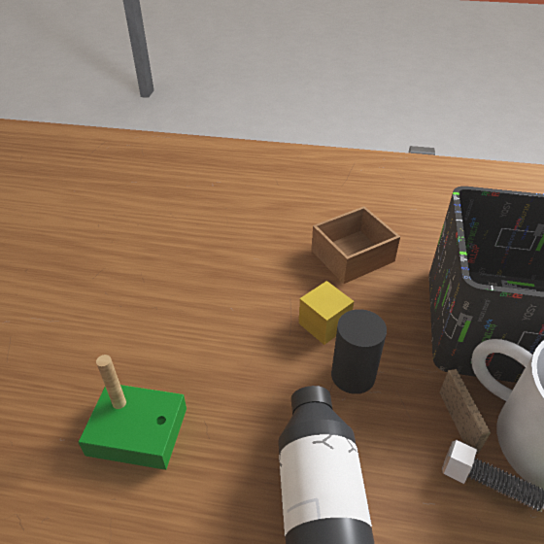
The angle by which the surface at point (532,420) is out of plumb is 0°.
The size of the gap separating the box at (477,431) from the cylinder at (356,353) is 52 millimetres.
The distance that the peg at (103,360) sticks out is 54 millimetres.
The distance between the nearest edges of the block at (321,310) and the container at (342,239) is 36 millimetres.
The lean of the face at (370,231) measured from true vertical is 1°.
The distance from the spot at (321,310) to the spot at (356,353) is 68 millimetres.
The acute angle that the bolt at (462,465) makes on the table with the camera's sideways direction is 30°.
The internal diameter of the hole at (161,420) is 7 millimetres.
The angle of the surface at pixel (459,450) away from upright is 89°.
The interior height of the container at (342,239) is 31 millimetres.
